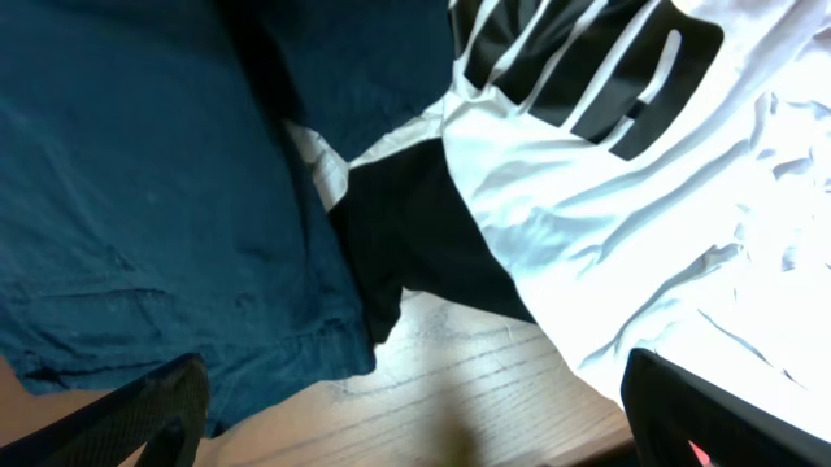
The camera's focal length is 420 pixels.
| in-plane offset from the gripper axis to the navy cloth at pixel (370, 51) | left: 0.021 m and up: 0.066 m |
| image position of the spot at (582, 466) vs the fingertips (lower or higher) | lower |
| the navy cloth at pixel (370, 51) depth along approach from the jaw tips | 0.149 m |
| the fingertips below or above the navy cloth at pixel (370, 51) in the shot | below |
